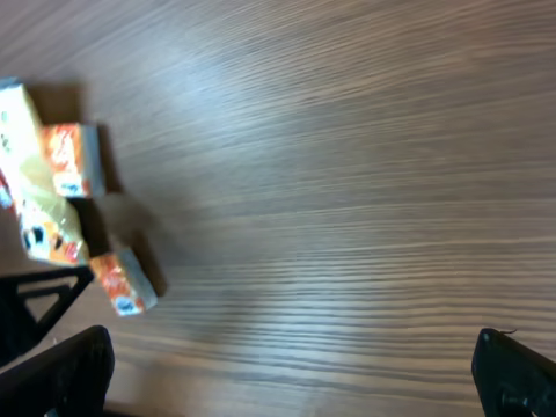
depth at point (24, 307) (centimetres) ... 31.4
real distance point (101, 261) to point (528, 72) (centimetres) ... 41.7
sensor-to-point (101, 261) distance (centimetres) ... 41.2
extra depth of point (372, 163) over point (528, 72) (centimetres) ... 5.9
